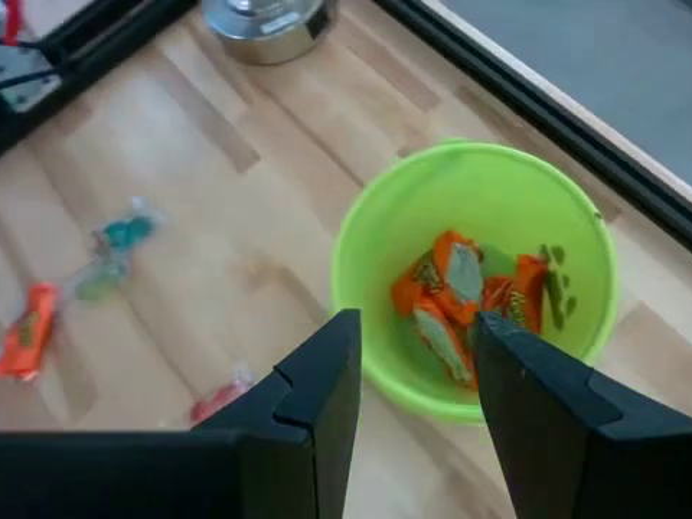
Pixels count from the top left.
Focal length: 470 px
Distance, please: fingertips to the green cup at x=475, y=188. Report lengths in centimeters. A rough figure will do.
Roughly 20 cm

